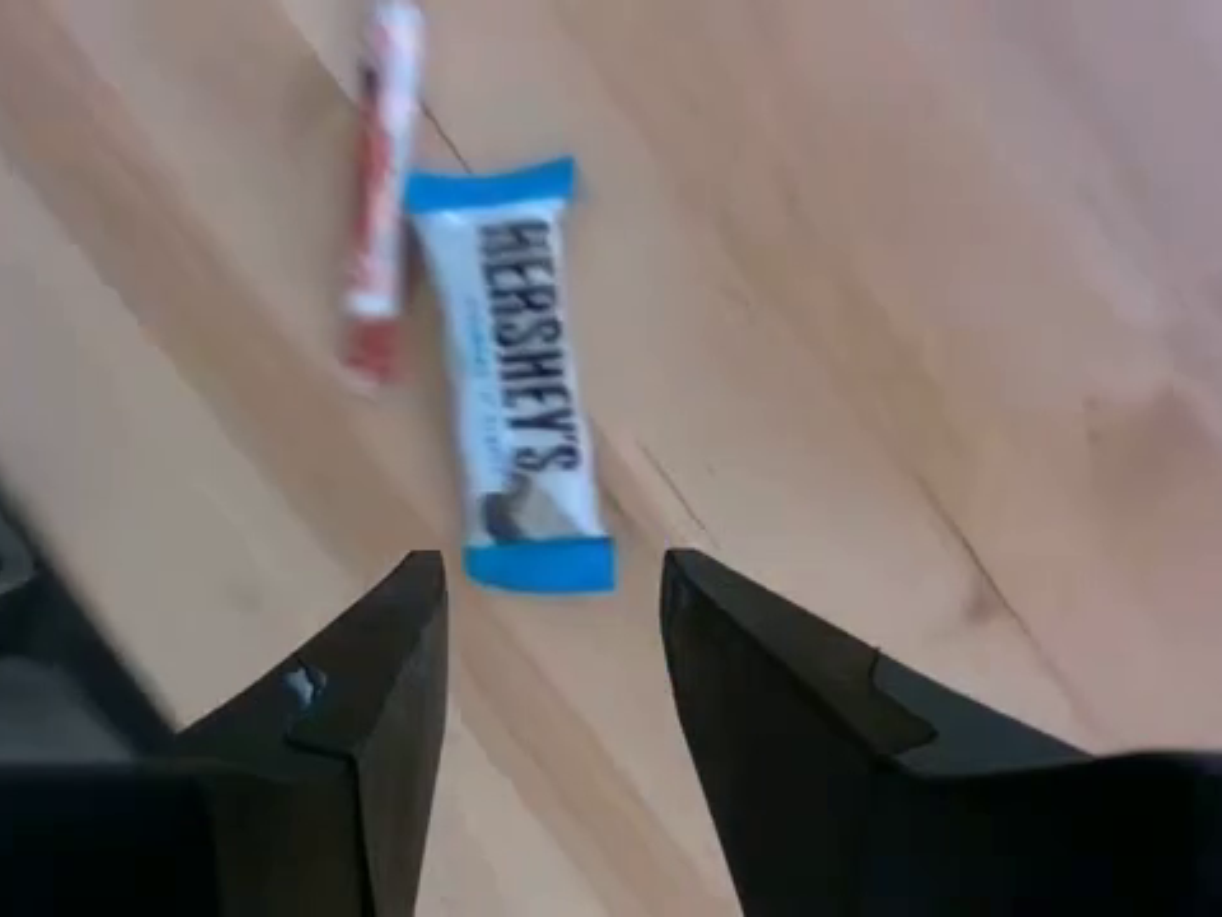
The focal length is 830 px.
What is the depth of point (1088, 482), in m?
0.154
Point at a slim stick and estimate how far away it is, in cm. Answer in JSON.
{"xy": [378, 184], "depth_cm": 16.8}
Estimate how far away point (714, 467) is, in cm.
17.2
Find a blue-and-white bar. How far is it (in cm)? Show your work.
Location: (520, 413)
Endpoints: (488, 174), (534, 592)
Span in the image = sqrt((534 - 488)^2 + (592 - 174)^2) = 421 px
Real span: about 8.6 cm
Depth = focal length * real span / span in the image = 830 * 8.6 / 421 = 17.0 cm
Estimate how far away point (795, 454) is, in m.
0.167
